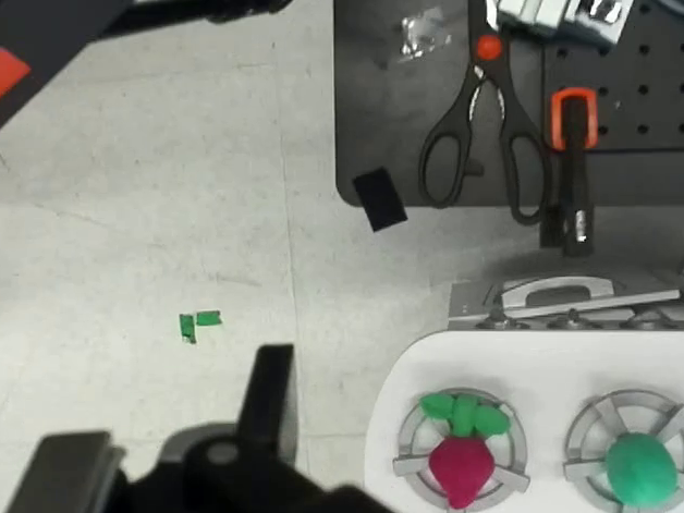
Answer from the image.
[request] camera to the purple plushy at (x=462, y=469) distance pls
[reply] Roughly 77.5 centimeters
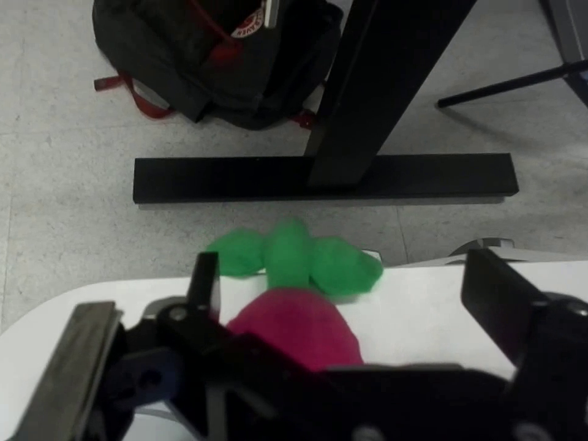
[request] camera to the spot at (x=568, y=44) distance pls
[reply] Roughly 90.7 centimeters
